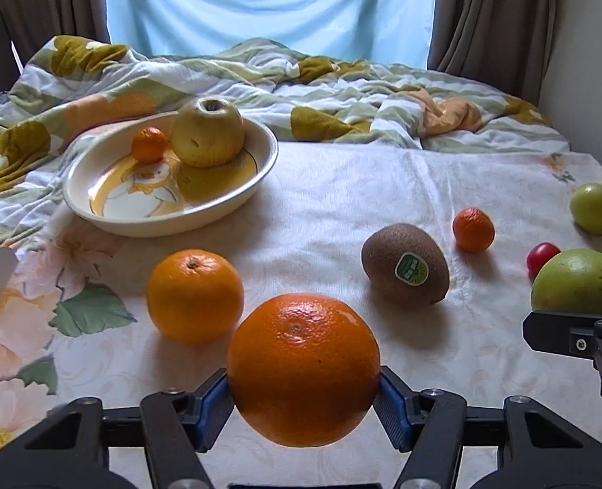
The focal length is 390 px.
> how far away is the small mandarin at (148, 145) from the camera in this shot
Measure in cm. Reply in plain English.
The camera is 36.0 cm from the small mandarin at (148, 145).
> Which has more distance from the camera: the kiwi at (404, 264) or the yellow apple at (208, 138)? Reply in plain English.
The yellow apple is the more distant one.
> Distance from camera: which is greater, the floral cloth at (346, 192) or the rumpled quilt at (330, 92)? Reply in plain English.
The farther one is the rumpled quilt.
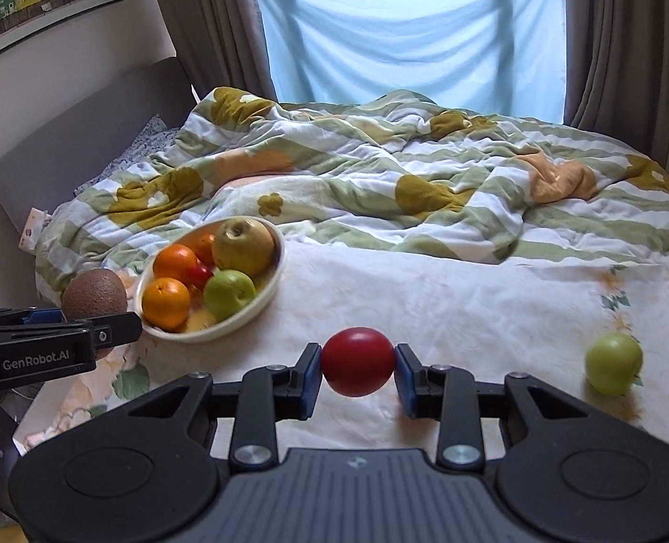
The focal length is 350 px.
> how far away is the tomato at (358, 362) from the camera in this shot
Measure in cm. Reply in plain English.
The camera is 13.0 cm from the tomato at (358, 362).
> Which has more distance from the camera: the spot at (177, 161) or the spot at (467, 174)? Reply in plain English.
The spot at (177, 161) is the more distant one.
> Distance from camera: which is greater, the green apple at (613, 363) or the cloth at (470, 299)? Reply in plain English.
The farther one is the cloth.
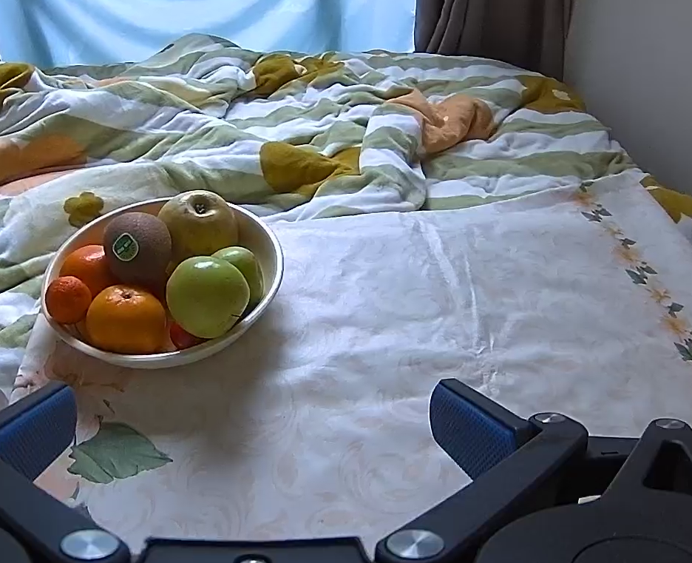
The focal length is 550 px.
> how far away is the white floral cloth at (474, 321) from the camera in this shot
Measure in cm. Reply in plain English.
The camera is 43.9 cm from the white floral cloth at (474, 321).
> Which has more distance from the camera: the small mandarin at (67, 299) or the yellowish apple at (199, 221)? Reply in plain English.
The yellowish apple is the more distant one.
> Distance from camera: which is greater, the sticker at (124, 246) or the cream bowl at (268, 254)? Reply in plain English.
The farther one is the cream bowl.
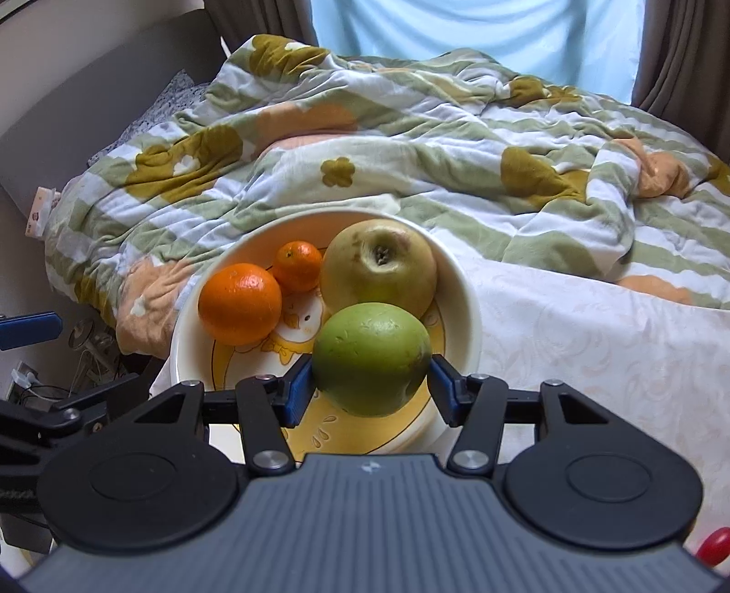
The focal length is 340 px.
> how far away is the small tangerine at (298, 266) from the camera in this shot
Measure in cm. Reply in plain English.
The camera is 22.7 cm from the small tangerine at (298, 266).
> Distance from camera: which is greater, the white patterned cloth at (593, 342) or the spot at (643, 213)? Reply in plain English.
The farther one is the spot at (643, 213).
